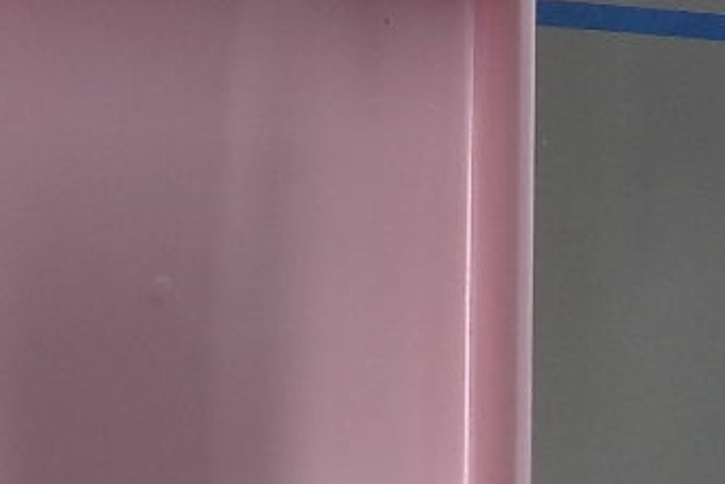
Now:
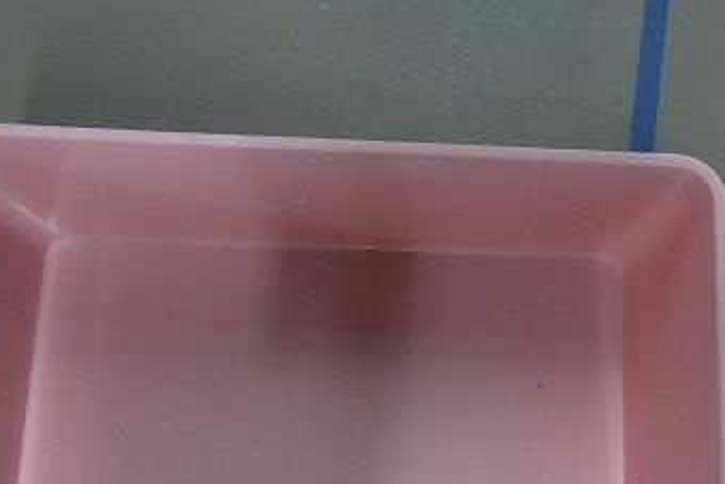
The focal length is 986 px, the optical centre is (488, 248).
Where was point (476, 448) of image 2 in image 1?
[325, 86]
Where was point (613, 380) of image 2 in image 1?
[465, 16]
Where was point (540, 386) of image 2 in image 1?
[390, 23]
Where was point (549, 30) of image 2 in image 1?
out of view
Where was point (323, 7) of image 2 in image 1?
out of view
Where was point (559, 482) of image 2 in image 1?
[410, 119]
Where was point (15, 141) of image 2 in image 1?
out of view
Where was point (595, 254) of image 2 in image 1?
out of view
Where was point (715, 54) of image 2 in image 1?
out of view
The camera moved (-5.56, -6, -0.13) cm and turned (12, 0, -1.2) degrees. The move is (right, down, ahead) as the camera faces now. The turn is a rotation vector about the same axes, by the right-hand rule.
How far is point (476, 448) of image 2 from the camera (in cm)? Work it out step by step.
In image 1: (325, 86)
Lens distortion: small
Corrected for the turn = (325, 86) rotated by (-12, 0, 1.2) degrees = (328, 291)
Parallax in y = 291 − 448 = -157 px
Pixels from centre = 291 − 248 = 43 px
Depth = (focal length × move down − pixels from centre × move ahead) / parallax = (986 × (-6) − 43 × (-0.13)) / (-157) = (-5916 − (-5.59)) / (-157) = -5910.41 / (-157) = 37.6 cm
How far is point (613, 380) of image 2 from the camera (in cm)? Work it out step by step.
In image 1: (465, 16)
Lens distortion: small
Corrected for the turn = (465, 16) rotated by (-12, 0, 1.2) degrees = (468, 226)
Parallax in y = 226 − 380 = -154 px
Pixels from centre = 226 − 248 = -22 px
Depth = (focal length × move down − pixels from centre × move ahead) / parallax = (986 × (-6) − (-22) × (-0.13)) / (-154) = (-5916 − 2.86) / (-154) = -5918.86 / (-154) = 38.4 cm
